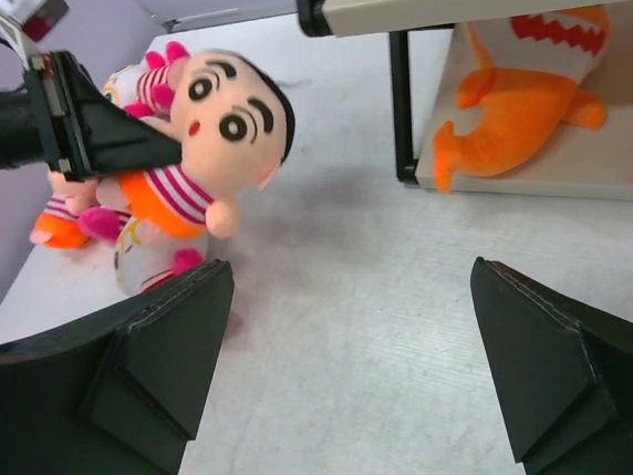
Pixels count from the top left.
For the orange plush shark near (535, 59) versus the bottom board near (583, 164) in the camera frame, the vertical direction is up.
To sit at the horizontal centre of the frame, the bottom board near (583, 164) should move left.
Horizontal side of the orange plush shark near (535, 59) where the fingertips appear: left
